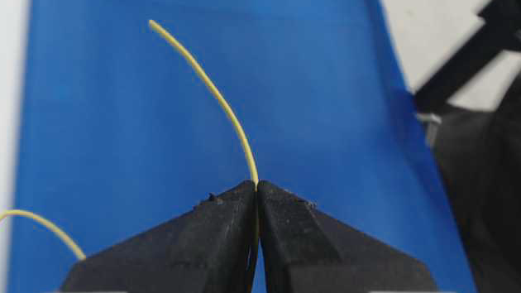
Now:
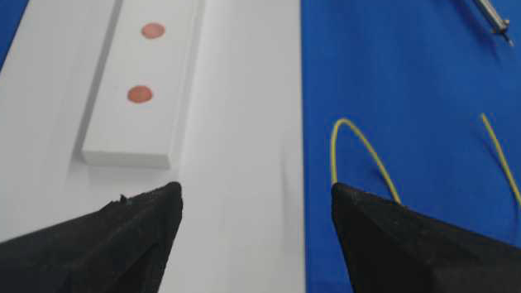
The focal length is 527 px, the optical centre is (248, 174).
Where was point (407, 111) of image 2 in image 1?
[155, 180]
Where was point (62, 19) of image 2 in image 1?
out of view
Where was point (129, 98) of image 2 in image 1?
out of view
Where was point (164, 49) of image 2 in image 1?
out of view
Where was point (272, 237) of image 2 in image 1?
out of view
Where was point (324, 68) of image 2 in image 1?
[60, 122]
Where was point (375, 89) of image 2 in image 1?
[120, 151]
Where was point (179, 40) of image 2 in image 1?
out of view
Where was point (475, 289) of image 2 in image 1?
on the gripper
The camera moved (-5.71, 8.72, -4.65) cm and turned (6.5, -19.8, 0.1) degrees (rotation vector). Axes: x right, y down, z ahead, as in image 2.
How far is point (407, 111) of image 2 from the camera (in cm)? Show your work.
Same point in image 1: (155, 180)
Lens distortion: small
Without the rotation = (155, 180) rotated by (-6.5, 19.8, -0.1) degrees = (339, 241)
Shift in y = 241 - 111 = 130 px
Pixels from centre = 241 - 174 = 67 px
Depth = (focal length * move down - pixels from centre * move ahead) / shift = (527 * 8.72 - 67 * (-4.65)) / 130 = (4595.44 - (-311.55)) / 130 = 4906.99 / 130 = 37.7 cm
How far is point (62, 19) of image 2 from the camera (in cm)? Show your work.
Same point in image 1: out of view, so can't triangulate
Depth by eye ~ 41.0 cm
